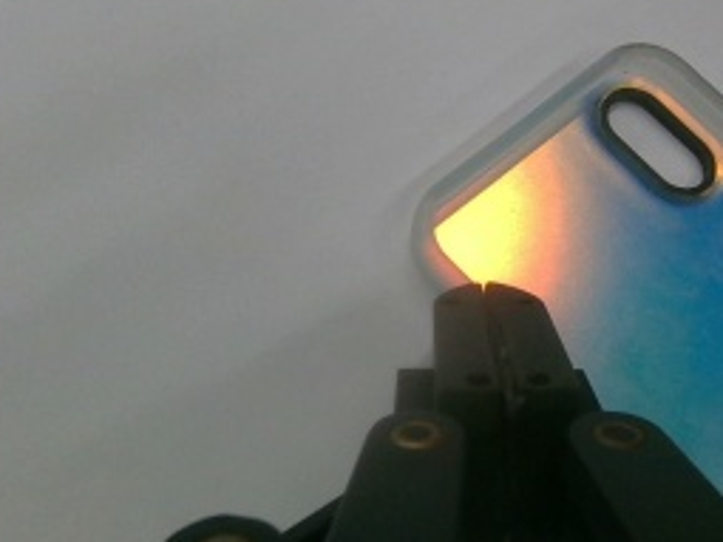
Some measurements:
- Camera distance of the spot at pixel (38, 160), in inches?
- approximately 5.0 in
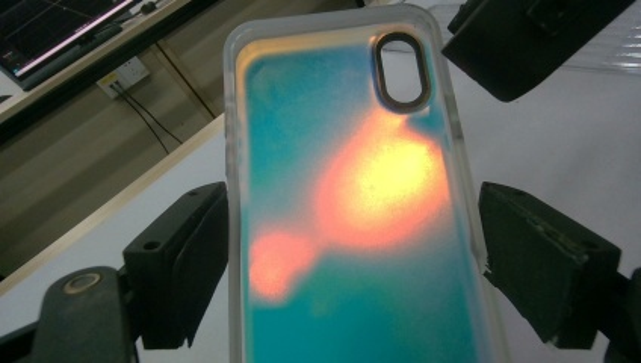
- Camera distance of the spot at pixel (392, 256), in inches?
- approximately 3.4 in
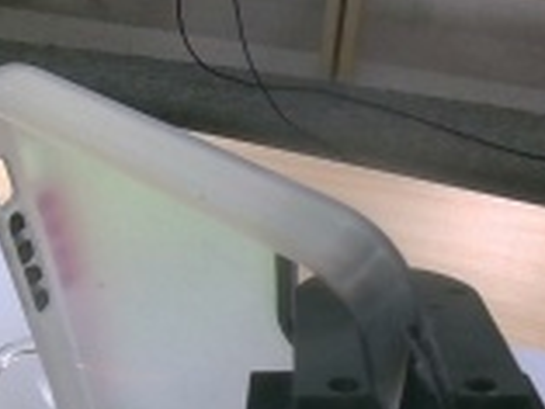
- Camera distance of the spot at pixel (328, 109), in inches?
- approximately 60.3 in
